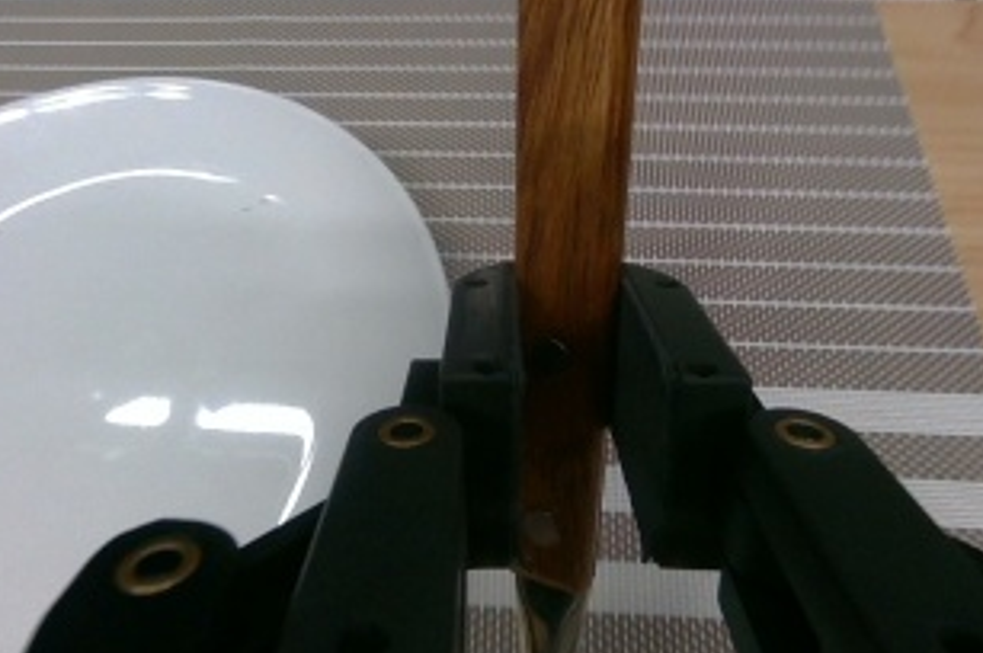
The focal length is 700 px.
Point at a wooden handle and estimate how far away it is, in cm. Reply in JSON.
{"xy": [574, 292], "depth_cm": 9.1}
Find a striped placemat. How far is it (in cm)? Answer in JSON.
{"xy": [786, 206], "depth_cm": 20.9}
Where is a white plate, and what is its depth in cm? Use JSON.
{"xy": [129, 280], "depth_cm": 20.1}
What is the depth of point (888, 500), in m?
0.060
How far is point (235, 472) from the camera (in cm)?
17.3
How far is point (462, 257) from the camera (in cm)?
20.5
